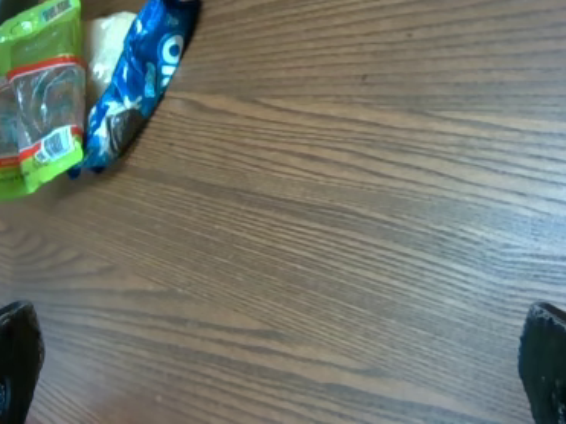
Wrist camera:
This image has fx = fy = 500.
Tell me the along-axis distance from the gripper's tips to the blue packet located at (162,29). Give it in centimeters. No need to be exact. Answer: Along where the gripper points, the separation between its tips and the blue packet located at (162,29) is 36 cm.
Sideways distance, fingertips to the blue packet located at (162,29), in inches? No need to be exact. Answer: The side-to-side move that centers the gripper on the blue packet located at (162,29) is 4 in to the left.
